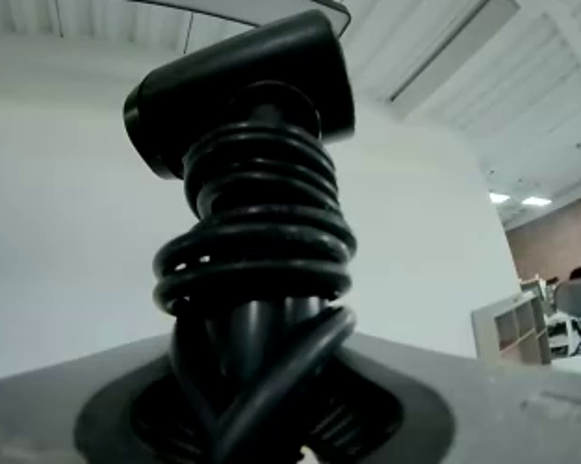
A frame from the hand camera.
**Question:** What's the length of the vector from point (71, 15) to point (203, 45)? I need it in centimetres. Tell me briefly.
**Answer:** Estimated: 75.6 centimeters.

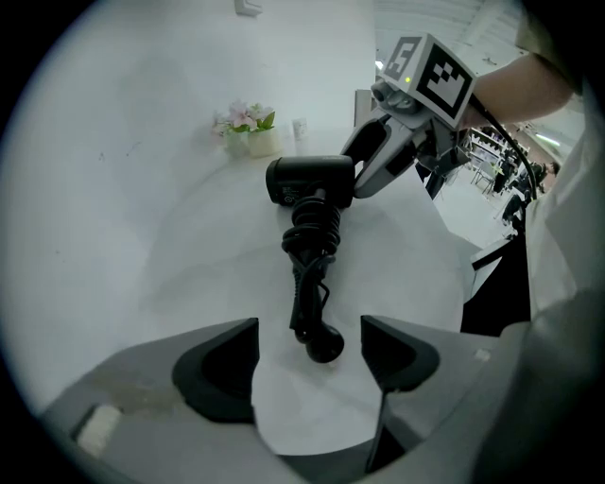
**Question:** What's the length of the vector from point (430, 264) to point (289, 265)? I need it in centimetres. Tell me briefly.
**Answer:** Estimated: 17.0 centimeters.

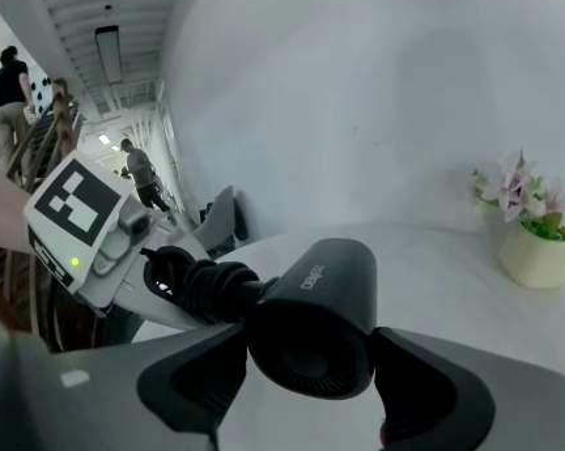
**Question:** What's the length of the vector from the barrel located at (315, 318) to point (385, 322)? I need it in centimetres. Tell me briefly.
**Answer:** Estimated: 18.2 centimeters.

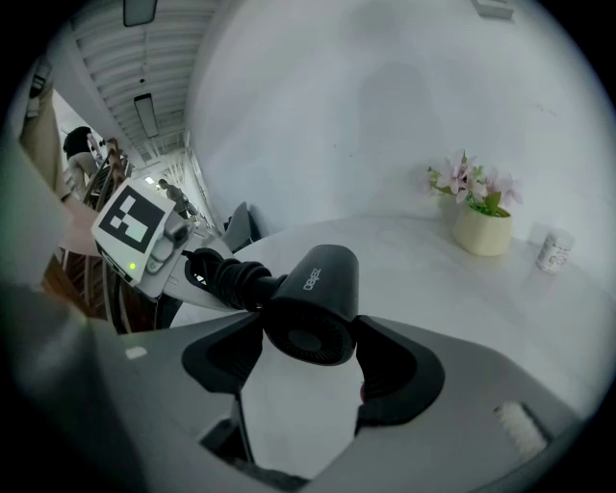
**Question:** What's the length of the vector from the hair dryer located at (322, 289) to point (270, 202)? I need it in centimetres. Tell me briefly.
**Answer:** Estimated: 88.1 centimeters.

